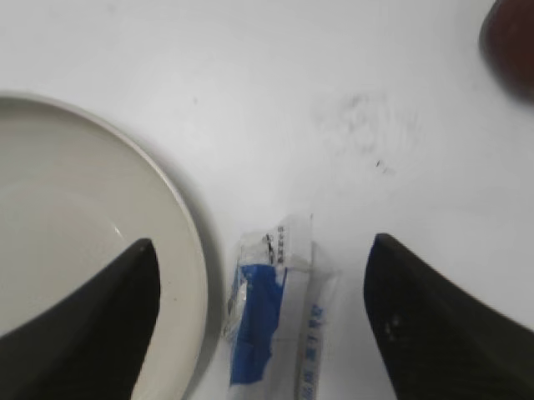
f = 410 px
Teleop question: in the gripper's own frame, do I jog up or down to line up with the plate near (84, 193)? down
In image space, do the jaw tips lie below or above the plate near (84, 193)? Below
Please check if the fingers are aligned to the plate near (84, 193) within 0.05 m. No
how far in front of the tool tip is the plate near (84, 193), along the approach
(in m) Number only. 0.098
